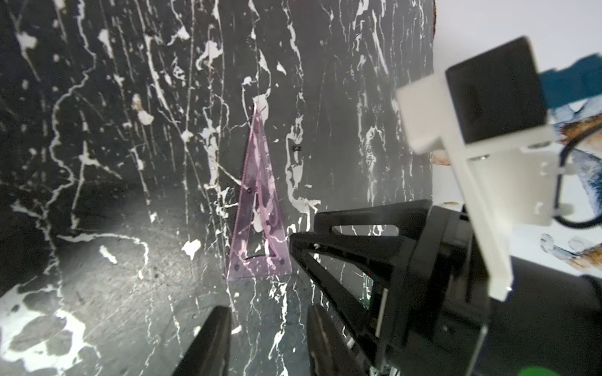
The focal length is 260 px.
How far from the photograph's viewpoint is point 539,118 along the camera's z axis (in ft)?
0.346

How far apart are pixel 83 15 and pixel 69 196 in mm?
73

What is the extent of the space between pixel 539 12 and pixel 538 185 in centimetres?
46.2

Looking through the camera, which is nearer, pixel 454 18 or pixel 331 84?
pixel 331 84

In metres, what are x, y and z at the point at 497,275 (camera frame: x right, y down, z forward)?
(0.083, 0.035, 0.123)

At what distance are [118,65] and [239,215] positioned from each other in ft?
0.341

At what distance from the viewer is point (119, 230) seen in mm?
115

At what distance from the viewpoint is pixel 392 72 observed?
1.131ft

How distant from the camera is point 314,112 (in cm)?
22.4

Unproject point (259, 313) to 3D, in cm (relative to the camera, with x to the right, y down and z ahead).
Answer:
(-3.2, 8.9, 19.6)

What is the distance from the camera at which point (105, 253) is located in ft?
0.367

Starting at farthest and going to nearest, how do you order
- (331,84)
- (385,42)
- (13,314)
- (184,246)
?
1. (385,42)
2. (331,84)
3. (184,246)
4. (13,314)

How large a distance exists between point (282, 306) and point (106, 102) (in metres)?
0.183

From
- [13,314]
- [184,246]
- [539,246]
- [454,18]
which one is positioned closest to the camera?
[13,314]

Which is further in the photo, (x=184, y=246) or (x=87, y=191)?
(x=184, y=246)

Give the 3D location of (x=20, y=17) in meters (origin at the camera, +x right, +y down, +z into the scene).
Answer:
(-0.105, -0.060, 0.081)

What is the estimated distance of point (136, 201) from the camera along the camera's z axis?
120mm

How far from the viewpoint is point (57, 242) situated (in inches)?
3.83

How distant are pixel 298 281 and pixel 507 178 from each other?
162mm

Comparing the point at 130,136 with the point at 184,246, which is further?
the point at 184,246

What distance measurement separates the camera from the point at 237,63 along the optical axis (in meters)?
0.158

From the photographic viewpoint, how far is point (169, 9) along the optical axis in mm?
122

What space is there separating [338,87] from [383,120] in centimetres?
11.0
